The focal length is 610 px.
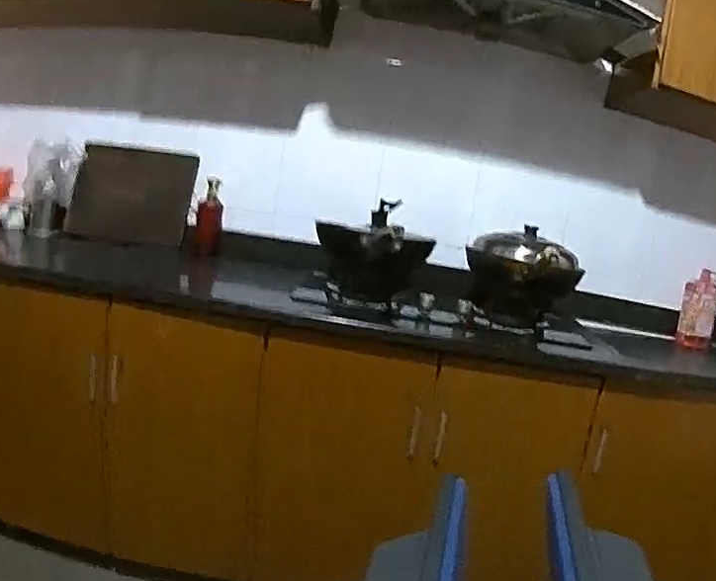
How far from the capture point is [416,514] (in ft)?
4.475

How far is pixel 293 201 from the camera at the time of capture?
1863mm

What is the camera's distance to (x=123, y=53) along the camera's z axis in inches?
72.80

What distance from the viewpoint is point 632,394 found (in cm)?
130.6

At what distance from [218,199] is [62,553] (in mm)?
1122

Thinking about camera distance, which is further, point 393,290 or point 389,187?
point 389,187

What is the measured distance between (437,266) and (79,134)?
129.4 centimetres

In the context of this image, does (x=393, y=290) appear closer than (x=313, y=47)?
Yes

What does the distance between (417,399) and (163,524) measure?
2.371 feet

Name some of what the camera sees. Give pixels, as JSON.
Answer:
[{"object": "dark counter", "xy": [112, 266]}]

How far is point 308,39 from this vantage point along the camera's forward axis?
175.5cm

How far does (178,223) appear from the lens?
1.836m

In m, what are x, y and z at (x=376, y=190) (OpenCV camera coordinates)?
(0.050, -0.306, 1.851)

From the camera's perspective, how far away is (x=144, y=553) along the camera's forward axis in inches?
55.74

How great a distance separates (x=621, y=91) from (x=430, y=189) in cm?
66.7

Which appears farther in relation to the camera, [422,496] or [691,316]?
[691,316]

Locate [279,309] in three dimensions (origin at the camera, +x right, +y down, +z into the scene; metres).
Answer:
(-0.174, 0.040, 1.331)

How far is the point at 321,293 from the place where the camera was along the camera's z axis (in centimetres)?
154.4
